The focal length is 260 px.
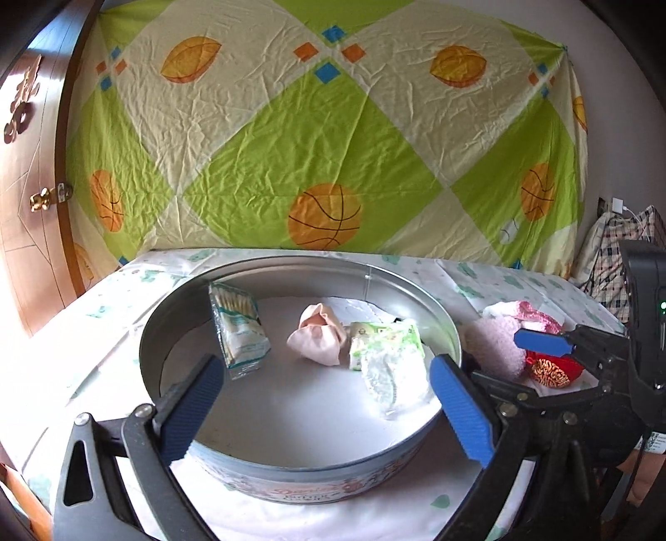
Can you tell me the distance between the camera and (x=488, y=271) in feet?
1.663

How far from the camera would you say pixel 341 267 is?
322 millimetres

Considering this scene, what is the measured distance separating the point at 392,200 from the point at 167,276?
45.7cm

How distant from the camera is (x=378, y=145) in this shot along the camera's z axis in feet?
1.371

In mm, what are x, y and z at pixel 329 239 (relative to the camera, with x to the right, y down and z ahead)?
(8, -92, 521)

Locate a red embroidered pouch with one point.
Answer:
(550,371)

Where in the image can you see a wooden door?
(29, 187)

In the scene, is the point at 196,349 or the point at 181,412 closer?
the point at 181,412

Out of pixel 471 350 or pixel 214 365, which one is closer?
pixel 214 365

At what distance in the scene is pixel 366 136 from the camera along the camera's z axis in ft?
1.345

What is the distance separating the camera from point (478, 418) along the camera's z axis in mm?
66

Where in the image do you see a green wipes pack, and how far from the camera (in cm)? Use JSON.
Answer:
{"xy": [387, 337], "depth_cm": 22.7}

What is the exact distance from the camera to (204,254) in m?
0.504

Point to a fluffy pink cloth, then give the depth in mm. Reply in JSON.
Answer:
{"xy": [495, 350], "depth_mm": 210}

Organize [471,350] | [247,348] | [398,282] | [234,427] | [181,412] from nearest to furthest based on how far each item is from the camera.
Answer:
[181,412], [234,427], [247,348], [471,350], [398,282]

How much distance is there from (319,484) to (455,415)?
0.238ft

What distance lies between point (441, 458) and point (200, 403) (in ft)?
0.563

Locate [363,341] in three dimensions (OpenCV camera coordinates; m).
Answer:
(0.034, 0.052, 0.225)

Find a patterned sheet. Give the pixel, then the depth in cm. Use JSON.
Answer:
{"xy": [333, 146], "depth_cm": 42.0}

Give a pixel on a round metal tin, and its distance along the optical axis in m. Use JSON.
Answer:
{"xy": [175, 300], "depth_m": 0.216}

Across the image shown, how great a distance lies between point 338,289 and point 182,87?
0.515 m

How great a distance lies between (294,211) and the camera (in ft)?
1.580

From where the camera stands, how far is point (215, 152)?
41.5 cm
